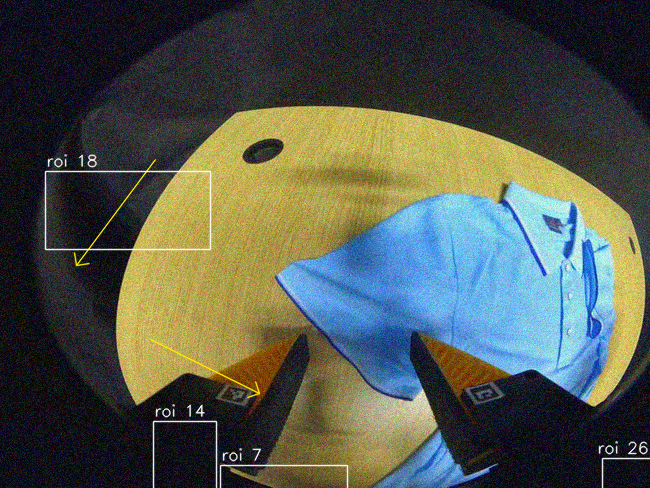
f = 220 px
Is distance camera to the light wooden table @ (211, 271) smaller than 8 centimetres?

Nope

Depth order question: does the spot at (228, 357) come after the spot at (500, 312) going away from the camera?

Yep

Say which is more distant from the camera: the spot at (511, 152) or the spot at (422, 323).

The spot at (511, 152) is farther.

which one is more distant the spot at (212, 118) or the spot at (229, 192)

The spot at (212, 118) is the more distant one.

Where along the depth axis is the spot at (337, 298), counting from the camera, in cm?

Around 15.8 centimetres.

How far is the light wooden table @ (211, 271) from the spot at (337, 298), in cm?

About 12.3 centimetres apart.

